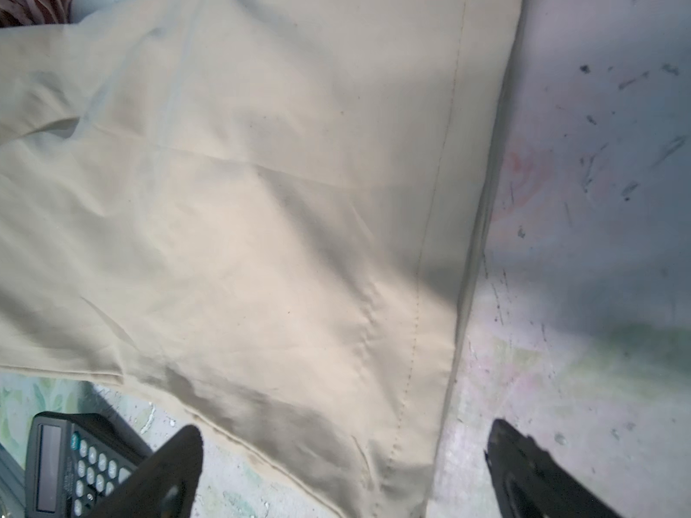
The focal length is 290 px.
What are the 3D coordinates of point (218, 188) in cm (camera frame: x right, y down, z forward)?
(-7.9, -4.0, 18.1)

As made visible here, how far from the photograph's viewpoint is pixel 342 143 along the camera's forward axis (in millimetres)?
159

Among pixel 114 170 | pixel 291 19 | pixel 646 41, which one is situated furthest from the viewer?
pixel 114 170

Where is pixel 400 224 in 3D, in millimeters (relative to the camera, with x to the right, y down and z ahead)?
(29, -16, 153)

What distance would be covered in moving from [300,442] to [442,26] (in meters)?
0.230

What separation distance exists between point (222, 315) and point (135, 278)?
91 mm

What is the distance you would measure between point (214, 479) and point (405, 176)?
0.253m

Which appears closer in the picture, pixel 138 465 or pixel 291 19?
pixel 291 19

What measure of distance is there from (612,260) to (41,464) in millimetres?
485

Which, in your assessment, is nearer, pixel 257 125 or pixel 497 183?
pixel 497 183

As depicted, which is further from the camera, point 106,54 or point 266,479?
point 106,54

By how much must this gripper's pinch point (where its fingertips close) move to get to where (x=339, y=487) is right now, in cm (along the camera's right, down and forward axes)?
(-0.1, 7.4, 7.7)

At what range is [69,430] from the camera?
27.5 centimetres

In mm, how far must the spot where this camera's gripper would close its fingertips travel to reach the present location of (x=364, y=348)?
67

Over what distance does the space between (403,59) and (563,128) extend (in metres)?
0.079

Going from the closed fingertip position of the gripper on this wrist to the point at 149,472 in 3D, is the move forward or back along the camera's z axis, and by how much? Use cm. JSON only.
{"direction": "back", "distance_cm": 2.3}

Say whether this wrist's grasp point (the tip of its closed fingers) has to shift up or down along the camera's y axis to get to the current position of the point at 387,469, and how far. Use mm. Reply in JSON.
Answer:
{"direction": "down", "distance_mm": 55}

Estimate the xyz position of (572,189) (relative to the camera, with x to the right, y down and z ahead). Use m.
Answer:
(0.097, -0.028, 0.128)

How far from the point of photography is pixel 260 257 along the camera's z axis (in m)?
0.175

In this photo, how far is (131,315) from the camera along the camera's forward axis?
0.776 feet

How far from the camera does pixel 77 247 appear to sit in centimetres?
24.5

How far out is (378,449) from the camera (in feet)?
0.522

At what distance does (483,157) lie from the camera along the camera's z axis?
0.142 metres

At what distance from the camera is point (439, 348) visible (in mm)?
148

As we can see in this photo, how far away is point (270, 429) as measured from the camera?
0.189 meters

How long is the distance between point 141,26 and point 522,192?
0.898 ft

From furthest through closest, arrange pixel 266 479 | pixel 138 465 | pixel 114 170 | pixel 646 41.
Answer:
pixel 138 465 > pixel 114 170 > pixel 266 479 > pixel 646 41
